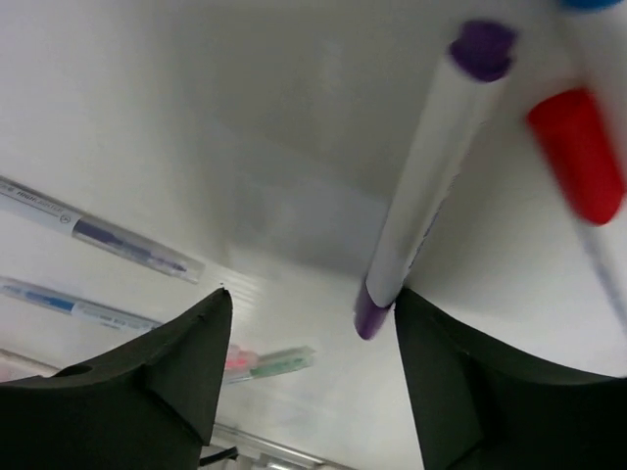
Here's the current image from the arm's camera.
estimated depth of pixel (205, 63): 9.0 cm
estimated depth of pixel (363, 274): 14.2 cm
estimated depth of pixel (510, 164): 9.2 cm
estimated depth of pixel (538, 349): 15.4 cm
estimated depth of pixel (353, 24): 7.6 cm
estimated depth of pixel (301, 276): 15.2 cm
